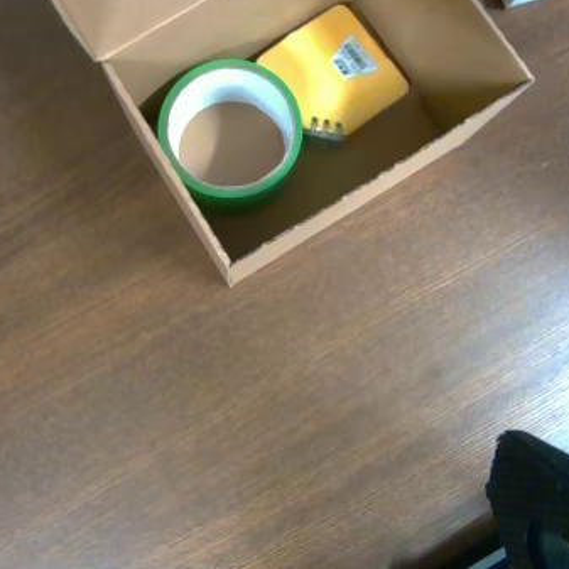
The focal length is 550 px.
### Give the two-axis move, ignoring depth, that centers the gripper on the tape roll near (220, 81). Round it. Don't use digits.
one centimetre left / two centimetres up

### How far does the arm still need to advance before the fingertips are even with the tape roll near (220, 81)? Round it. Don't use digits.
thirty-one centimetres

